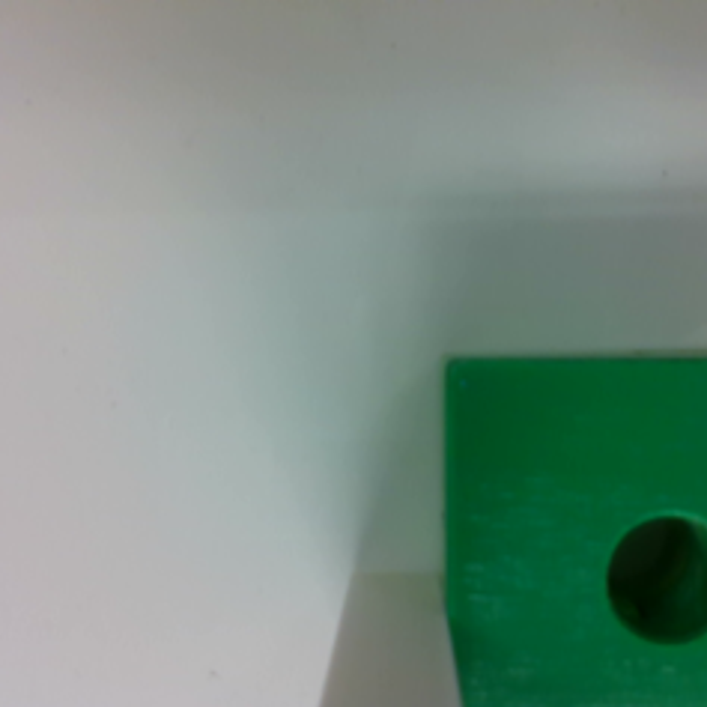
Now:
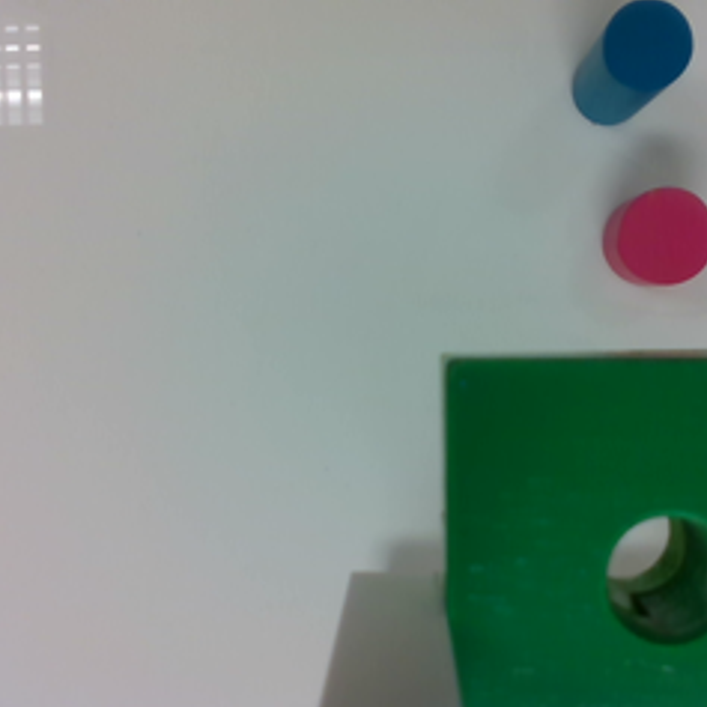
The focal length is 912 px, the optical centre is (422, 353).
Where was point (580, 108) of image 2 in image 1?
out of view
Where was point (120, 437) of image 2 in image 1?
out of view
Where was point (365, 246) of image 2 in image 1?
[308, 148]
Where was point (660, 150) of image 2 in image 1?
out of view
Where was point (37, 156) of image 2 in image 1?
out of view
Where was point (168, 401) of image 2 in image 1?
out of view
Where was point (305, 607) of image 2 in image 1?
out of view
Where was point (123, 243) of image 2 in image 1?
out of view
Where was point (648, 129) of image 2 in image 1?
out of view
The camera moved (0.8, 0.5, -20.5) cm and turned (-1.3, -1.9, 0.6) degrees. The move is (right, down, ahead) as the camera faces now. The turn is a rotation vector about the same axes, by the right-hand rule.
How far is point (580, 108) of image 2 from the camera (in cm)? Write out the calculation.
Match in image 1: out of view, so can't triangulate
Estimated depth ≈ 34.6 cm
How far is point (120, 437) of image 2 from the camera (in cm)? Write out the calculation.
Match in image 1: out of view, so can't triangulate
Estimated depth ≈ 35.9 cm
